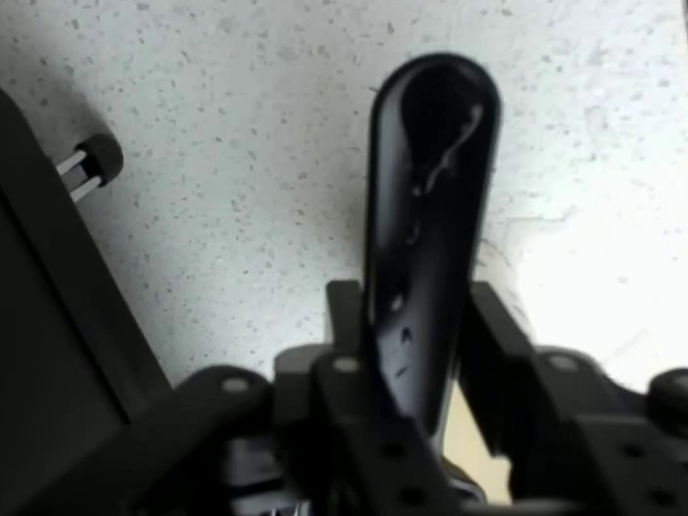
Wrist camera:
What's the distance from my viewpoint to point (301, 86)? Measure in cm. Return JSON.

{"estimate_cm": 29.4}

What's the distance from my viewpoint to the black spoon at (429, 179)? Measure in cm. Return JSON.

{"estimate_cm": 12.5}

What's the distance from my viewpoint to point (123, 49)? Measure in cm. Return JSON.

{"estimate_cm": 29.6}

What's the distance from my viewpoint to point (237, 299)? Measure in cm. Return JSON.

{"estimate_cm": 34.1}

What's the distance from my viewpoint to point (554, 436)? Measure in cm. Return JSON.

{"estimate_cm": 11.3}

What's the distance from my viewpoint to point (311, 233)? Measure in cm. Return JSON.

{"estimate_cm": 32.1}

Checking: how far is point (559, 19) from my camera right now? Measure in cm. Return JSON.

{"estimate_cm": 27.2}

